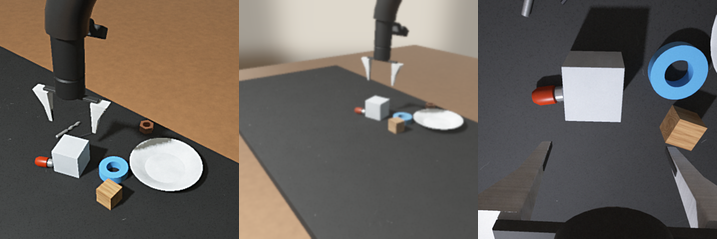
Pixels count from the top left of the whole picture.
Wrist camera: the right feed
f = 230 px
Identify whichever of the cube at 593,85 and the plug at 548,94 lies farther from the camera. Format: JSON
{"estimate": "plug"}
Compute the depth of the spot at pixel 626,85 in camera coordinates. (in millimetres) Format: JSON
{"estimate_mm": 287}
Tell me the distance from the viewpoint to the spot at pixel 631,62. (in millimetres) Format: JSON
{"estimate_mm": 271}
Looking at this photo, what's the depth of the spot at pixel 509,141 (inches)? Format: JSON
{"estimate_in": 13.3}
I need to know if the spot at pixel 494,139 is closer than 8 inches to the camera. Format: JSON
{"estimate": false}
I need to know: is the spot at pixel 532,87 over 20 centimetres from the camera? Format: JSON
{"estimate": true}
